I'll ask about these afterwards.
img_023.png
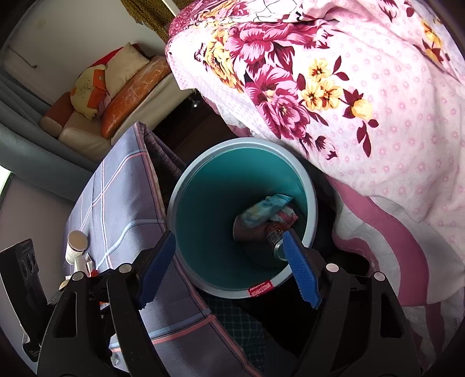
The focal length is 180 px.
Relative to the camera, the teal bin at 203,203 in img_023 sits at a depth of 34.8 centimetres.
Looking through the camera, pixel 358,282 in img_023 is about 6.3 centimetres away.
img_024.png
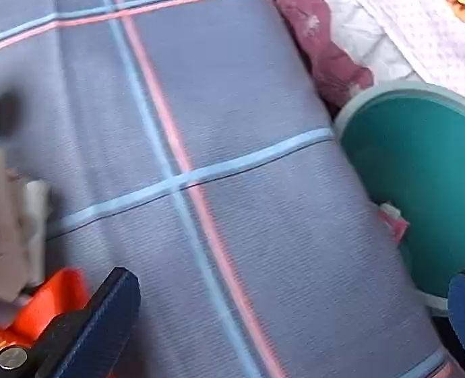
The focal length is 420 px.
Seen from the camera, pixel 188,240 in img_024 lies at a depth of 22.8 centimetres.
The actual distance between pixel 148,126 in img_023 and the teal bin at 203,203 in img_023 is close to 90.7 centimetres.
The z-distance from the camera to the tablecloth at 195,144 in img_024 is 25.5 centimetres.
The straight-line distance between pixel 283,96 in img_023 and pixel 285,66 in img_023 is 3.6 centimetres.
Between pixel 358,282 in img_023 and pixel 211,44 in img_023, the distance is 36.8 centimetres.
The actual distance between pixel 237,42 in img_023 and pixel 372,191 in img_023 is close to 25.4 centimetres.
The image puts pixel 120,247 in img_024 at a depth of 22.1 centimetres.
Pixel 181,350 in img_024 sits 20.1 centimetres from the camera.
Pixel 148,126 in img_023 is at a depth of 100.5 centimetres.
